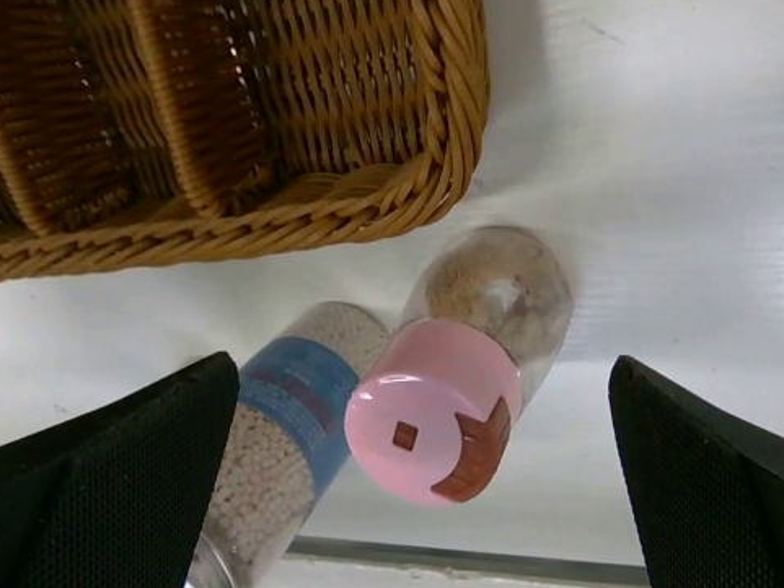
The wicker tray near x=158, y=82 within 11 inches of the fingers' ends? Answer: Yes.
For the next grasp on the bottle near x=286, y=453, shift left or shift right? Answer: left
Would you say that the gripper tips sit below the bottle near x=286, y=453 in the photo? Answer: No.
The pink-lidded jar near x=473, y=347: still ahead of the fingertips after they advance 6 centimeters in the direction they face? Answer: No.
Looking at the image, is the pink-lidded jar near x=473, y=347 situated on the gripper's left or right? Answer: right
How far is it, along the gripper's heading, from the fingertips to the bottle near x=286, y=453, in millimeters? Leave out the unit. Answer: 15
